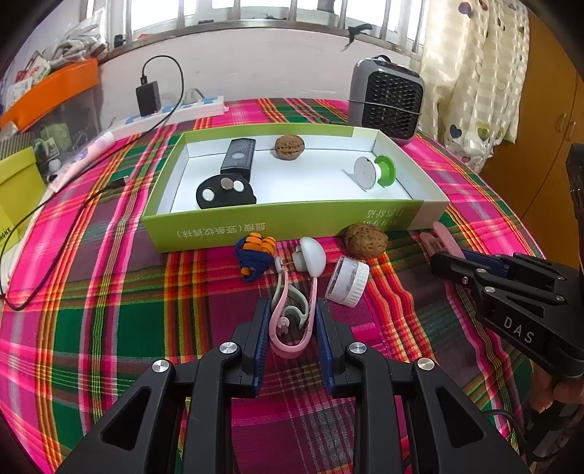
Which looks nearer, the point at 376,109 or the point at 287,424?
the point at 287,424

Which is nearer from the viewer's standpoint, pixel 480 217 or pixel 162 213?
pixel 162 213

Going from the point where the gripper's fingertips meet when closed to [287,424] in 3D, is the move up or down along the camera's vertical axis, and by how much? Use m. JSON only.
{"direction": "down", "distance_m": 0.052}

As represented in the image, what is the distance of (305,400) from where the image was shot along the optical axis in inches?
3.73

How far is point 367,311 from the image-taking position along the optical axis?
0.424 ft

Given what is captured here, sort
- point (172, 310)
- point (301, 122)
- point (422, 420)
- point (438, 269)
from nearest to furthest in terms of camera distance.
point (422, 420) < point (172, 310) < point (438, 269) < point (301, 122)

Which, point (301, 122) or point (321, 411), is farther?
point (301, 122)

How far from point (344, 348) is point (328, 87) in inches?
25.44

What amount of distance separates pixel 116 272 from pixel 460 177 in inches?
17.71

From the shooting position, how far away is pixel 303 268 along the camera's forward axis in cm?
13.6

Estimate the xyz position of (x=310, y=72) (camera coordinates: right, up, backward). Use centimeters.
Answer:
(5.0, 46.4, -45.8)

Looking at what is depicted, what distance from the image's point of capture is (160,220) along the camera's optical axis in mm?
120

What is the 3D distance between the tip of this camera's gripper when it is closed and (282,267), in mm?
24

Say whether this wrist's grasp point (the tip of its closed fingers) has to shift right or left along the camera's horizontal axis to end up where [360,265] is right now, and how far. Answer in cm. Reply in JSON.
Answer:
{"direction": "right", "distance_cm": 3.8}

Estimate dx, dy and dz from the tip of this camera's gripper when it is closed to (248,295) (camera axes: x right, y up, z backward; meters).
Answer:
(-0.026, 0.006, -0.001)

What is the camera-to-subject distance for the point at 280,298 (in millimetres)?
116

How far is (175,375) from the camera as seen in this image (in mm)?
64

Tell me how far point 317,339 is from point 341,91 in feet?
2.139

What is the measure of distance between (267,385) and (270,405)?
11 mm

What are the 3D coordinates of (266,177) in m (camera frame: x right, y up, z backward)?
(-0.024, 0.068, -0.208)

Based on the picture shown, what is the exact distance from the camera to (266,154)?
0.237m

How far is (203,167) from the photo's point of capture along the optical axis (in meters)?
0.216

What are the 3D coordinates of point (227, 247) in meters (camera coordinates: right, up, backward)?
(-0.045, 0.000, -0.152)

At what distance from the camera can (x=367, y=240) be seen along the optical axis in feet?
0.451

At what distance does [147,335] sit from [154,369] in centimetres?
6.1

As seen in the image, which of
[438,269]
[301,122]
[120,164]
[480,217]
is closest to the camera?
[438,269]

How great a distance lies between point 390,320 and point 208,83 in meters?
0.600
